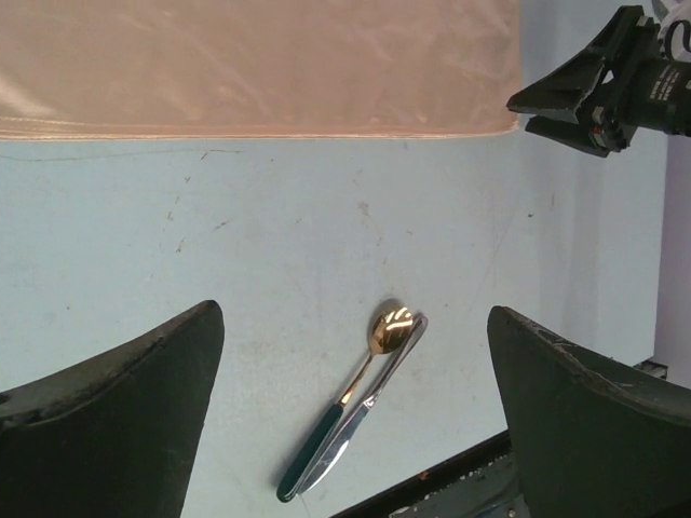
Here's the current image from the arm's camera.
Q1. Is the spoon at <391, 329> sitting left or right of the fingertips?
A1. Right

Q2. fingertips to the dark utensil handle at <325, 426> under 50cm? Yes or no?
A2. Yes

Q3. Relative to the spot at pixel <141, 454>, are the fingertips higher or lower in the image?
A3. Higher

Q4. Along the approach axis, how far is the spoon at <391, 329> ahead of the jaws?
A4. 13.4cm

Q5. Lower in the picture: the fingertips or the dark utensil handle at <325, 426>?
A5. The dark utensil handle at <325, 426>

